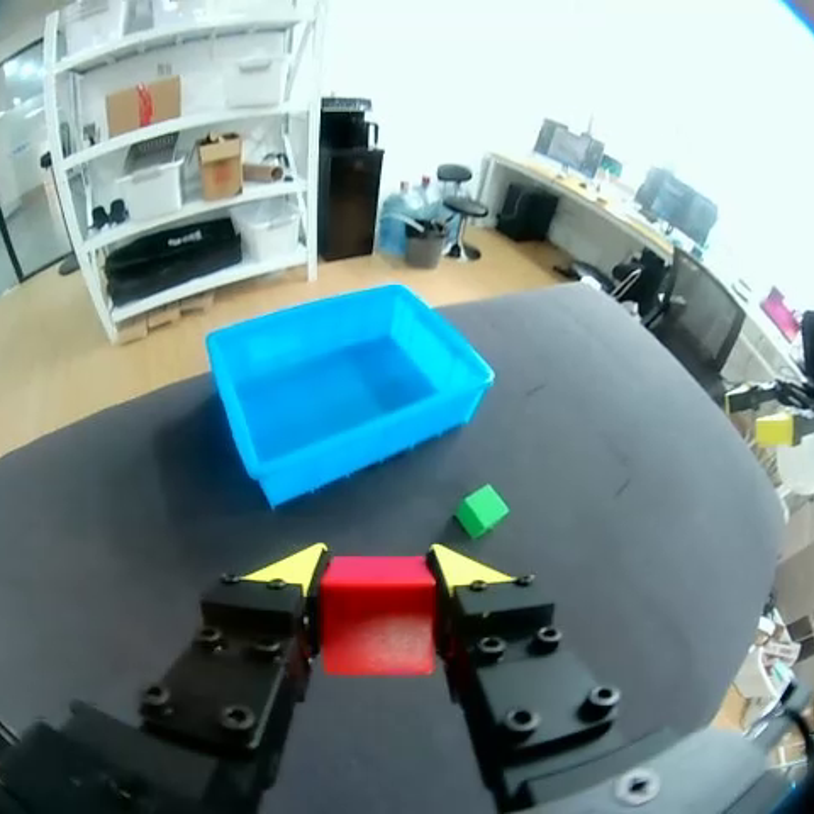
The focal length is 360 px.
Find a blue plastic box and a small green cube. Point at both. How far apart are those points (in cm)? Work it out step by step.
Blue plastic box: pixel (336, 382), depth ≈ 38.0 cm
Small green cube: pixel (484, 509), depth ≈ 27.5 cm
Difference in the image plane ≈ 17.2 cm
Depth difference = 38.0 − 27.5 = 10.5 cm
Straight-line distance = √(difference in the image plane² + depth difference²) = √(17.2² + 10.5²) = 20.2 cm
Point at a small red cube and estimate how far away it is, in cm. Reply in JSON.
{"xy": [379, 601], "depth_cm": 9.4}
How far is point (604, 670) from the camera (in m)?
0.204
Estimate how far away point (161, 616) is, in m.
0.215
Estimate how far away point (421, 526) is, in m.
0.291
